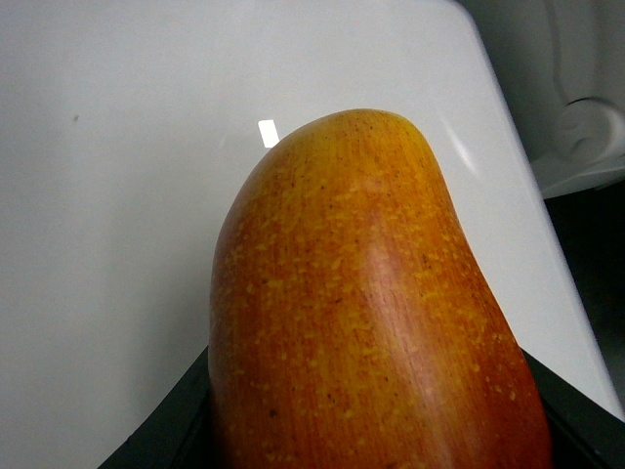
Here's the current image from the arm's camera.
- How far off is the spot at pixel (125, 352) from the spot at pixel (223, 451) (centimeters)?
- Roughly 6.5 cm.
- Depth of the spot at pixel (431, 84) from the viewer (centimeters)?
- Roughly 18.7 cm.
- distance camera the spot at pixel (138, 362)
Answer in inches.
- Roughly 4.6 in.
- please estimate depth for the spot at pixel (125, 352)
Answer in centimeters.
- Roughly 11.6 cm.
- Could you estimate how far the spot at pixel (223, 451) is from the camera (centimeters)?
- Roughly 6.7 cm.
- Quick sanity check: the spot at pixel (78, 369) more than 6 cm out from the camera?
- Yep.
